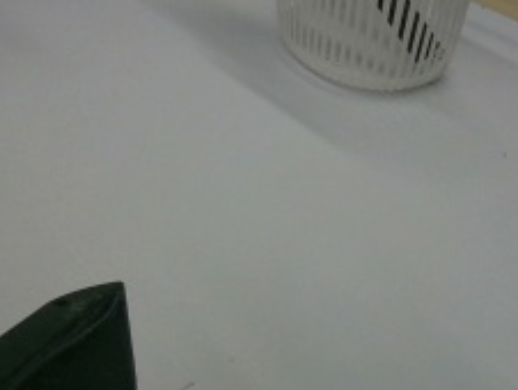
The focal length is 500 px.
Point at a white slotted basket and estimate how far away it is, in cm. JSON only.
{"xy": [374, 42], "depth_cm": 29.3}
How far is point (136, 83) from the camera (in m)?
0.310
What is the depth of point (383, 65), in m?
0.303
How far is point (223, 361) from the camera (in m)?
0.195
